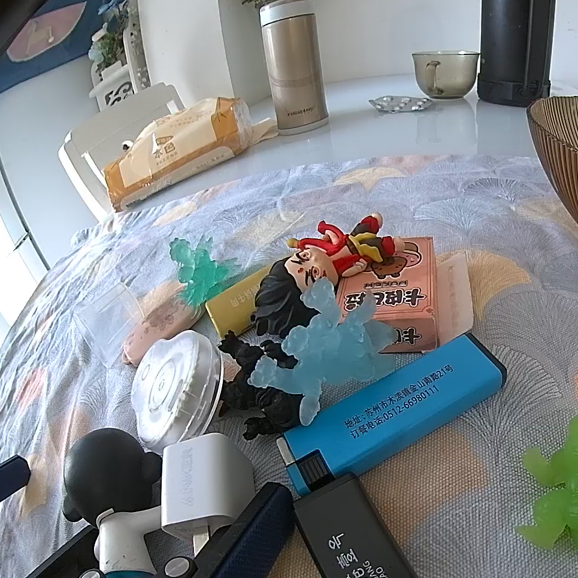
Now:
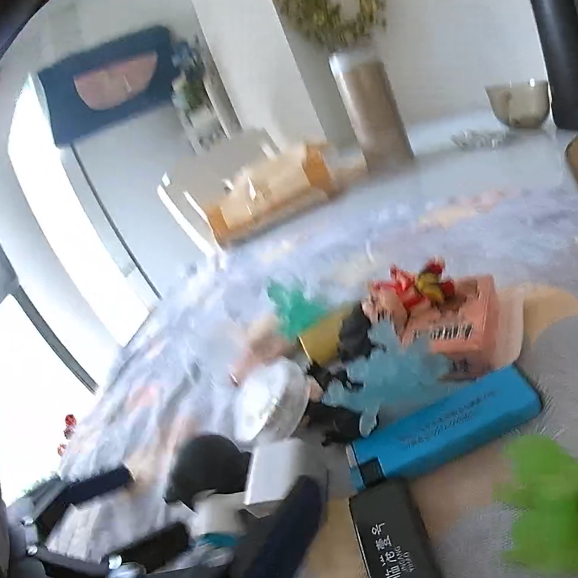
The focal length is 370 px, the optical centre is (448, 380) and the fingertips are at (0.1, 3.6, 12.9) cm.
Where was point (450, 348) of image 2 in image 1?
[394, 315]
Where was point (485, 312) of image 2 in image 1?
[431, 276]
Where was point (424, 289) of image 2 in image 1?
[359, 247]
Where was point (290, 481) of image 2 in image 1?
[218, 491]
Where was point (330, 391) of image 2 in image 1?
[260, 369]
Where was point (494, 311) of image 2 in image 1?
[438, 275]
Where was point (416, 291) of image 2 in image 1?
[350, 250]
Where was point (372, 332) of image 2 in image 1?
[307, 295]
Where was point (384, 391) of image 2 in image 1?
[324, 367]
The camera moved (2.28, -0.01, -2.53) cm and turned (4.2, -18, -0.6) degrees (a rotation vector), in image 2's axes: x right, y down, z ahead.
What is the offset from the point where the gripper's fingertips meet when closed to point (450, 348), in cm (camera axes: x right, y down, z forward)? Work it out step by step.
In image 1: (394, 315)
Lens distortion: small
With the camera's turn undone = (394, 315) rotated by (-4.2, 18, 0.6) degrees = (512, 343)
Disparity in x = 512 − 450 = 62 px
Pixels from centre = 512 − 448 = 64 px
Depth = (focal length × move right − pixels from centre × move ahead) ÷ disparity = (370 × 2.28 − 64 × (-2.53)) ÷ 62 = (843.6 − (-161.92)) ÷ 62 = 1005.52 ÷ 62 = 16.2 cm
Right of the camera = (x − centre x) × depth ÷ focal length = (450 − 448) × 16.2 ÷ 370 = 0.1 cm
Down from the camera = (y − centre y) × depth ÷ focal length = (348 − 380) × 16.2 ÷ 370 = -1.4 cm
From the fingertips = (right, down, depth) − fingertips = (0.1, -1.4, 16.2) − (0.1, 3.6, 12.9) = (0.0, -5.0, 3.3) cm
Between the fingers? no
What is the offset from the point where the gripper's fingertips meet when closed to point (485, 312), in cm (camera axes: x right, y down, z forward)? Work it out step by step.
In image 1: (431, 276)
Lens distortion: small
With the camera's turn undone = (431, 276) rotated by (-4.2, 18, 0.6) degrees = (550, 302)
Disparity in x = 550 − 485 = 65 px
Pixels from centre = 550 − 448 = 102 px
Depth = (focal length × move right − pixels from centre × move ahead) ÷ disparity = (370 × 2.28 − 102 × (-2.53)) ÷ 65 = (843.6 − (-258.06)) ÷ 65 = 1101.66 ÷ 65 = 16.9 cm
Right of the camera = (x − centre x) × depth ÷ focal length = (485 − 448) × 16.9 ÷ 370 = 1.7 cm
Down from the camera = (y − centre y) × depth ÷ focal length = (312 − 380) × 16.9 ÷ 370 = -3.1 cm
From the fingertips = (right, down, depth) − fingertips = (1.7, -3.1, 16.9) − (0.1, 3.6, 12.9) = (1.6, -6.7, 4.0) cm
Between the fingers? no
